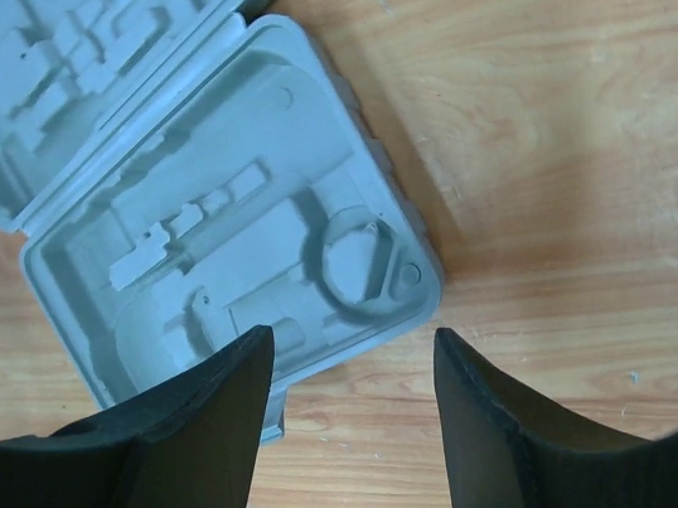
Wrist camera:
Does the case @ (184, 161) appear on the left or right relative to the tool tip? left
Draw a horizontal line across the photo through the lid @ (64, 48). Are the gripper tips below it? yes
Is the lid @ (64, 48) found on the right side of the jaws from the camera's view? no
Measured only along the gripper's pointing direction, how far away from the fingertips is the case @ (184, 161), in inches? about 3.8 in
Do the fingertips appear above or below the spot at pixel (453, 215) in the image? below
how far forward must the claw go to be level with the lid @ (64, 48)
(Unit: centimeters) about 13.9 cm
